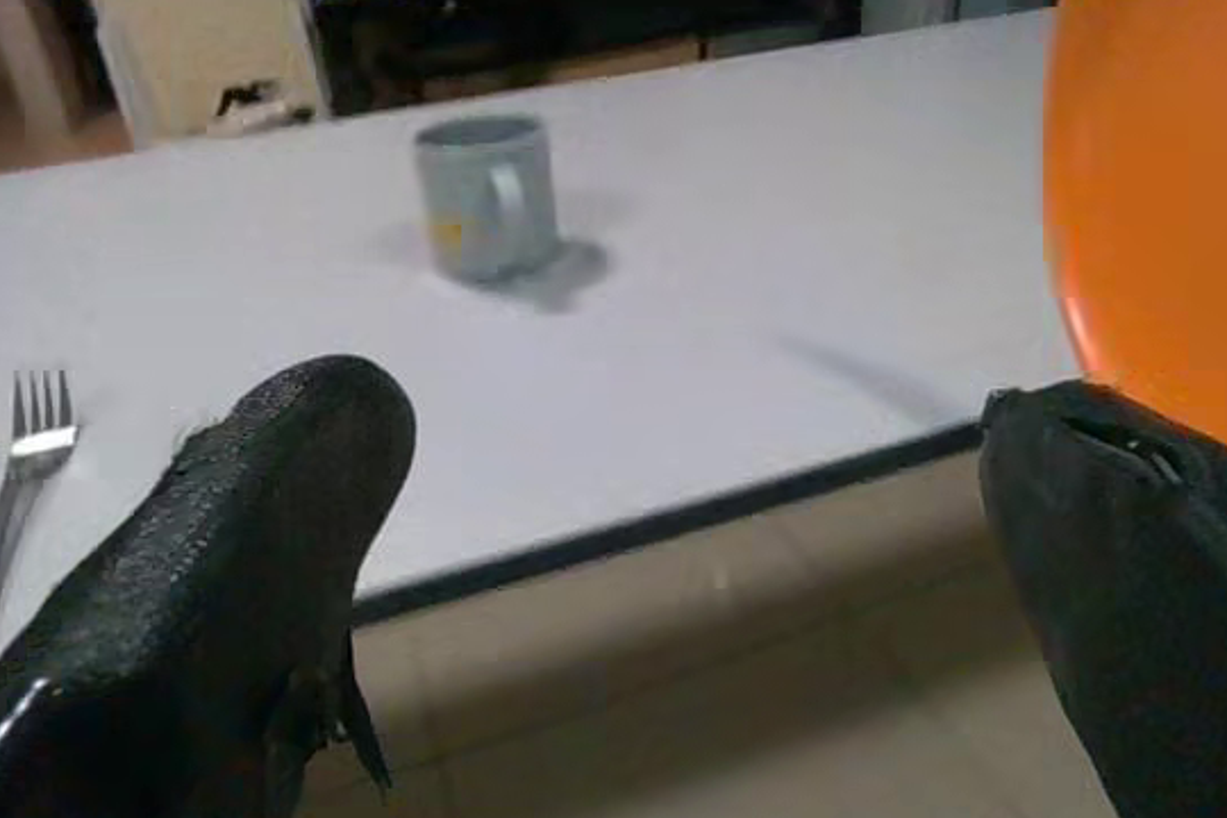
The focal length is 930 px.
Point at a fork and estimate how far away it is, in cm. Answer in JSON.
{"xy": [44, 426], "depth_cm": 40.9}
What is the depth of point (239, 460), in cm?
7.2
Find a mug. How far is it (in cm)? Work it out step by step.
Position in the image: (482, 164)
Edges: (427, 206), (550, 189)
Size in pixels = sqrt((550 - 427)^2 + (206 - 189)^2) = 124 px
Physical size: about 6.9 cm
Depth = focal length * physical size / size in pixels = 930 * 6.9 / 124 = 51.8 cm
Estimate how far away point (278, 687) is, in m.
0.071
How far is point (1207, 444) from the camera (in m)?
0.073
